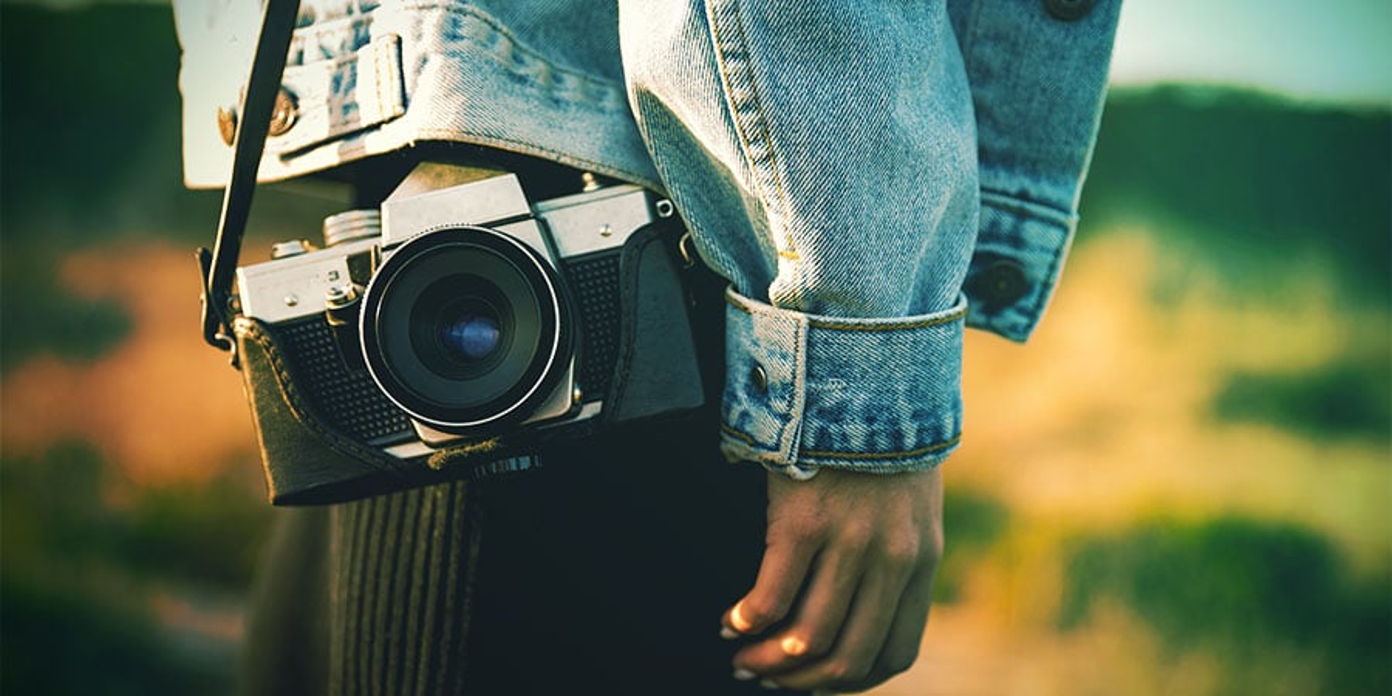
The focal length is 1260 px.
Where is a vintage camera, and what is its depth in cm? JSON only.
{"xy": [457, 310], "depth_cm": 42.6}
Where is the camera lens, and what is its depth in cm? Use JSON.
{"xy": [466, 328], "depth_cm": 42.8}
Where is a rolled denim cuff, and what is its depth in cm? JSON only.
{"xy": [842, 388], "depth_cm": 41.8}
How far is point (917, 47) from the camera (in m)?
0.405
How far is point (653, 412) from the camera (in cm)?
42.1
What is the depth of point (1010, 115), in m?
0.481
